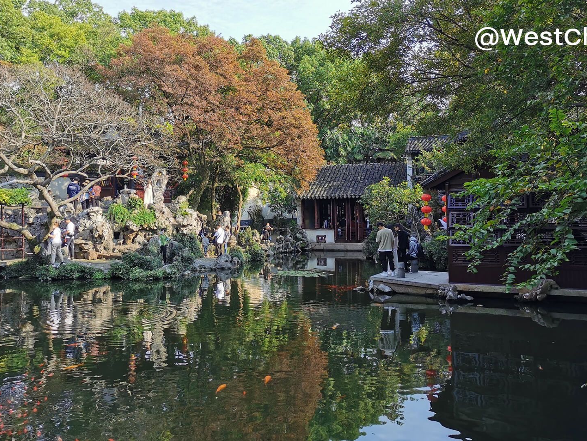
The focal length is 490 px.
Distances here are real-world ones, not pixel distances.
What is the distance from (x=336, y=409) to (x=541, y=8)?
5.35 metres

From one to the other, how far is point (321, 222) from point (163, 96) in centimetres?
1149

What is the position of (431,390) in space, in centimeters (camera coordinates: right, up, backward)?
(148, -181, -524)

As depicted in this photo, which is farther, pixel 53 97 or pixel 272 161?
pixel 272 161

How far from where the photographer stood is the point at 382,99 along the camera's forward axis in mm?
10609

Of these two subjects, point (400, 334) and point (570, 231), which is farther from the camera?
point (400, 334)

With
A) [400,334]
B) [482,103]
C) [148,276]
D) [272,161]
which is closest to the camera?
[400,334]

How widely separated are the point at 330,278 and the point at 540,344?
7.81 m

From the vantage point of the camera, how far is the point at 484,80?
907cm

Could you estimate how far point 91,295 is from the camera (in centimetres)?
1139

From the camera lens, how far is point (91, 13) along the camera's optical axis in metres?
28.8

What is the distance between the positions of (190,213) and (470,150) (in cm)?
1192

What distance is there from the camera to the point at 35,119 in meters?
13.6

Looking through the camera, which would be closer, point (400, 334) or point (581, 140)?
point (581, 140)

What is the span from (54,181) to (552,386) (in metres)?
21.9

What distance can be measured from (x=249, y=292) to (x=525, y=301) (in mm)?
6055

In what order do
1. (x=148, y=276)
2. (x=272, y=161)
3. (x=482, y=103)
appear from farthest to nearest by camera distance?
(x=272, y=161)
(x=148, y=276)
(x=482, y=103)

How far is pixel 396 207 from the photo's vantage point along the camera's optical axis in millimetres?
17516

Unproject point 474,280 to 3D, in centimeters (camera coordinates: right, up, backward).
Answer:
(386, -128, -1044)

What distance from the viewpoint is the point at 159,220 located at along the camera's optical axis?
1744cm

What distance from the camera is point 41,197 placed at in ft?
50.1

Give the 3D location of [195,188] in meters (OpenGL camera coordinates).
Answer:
(-4.29, 1.38, -21.36)

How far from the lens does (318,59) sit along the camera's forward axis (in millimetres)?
27744
